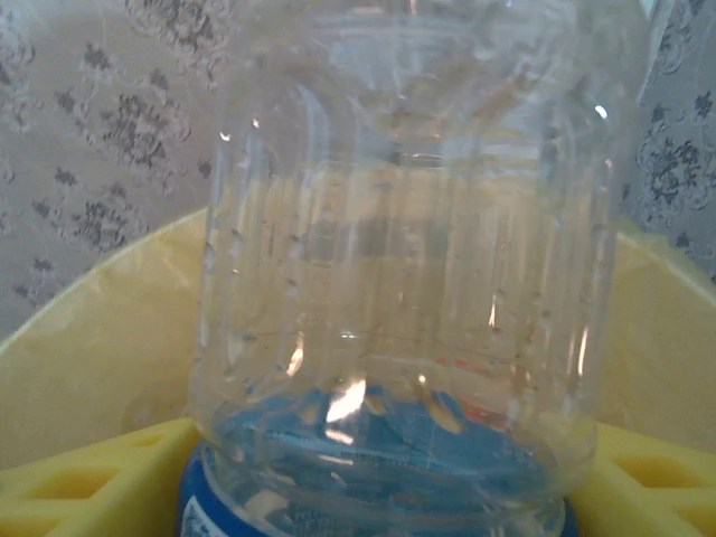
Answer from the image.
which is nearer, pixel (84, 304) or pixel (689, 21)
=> pixel (84, 304)
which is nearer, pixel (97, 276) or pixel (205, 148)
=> pixel (97, 276)
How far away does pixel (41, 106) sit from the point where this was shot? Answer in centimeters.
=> about 25.6 centimeters
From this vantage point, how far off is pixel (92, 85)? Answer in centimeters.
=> about 25.4 centimeters
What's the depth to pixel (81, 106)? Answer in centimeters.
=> about 26.1 centimeters
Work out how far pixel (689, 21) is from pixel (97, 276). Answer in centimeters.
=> about 33.7 centimeters
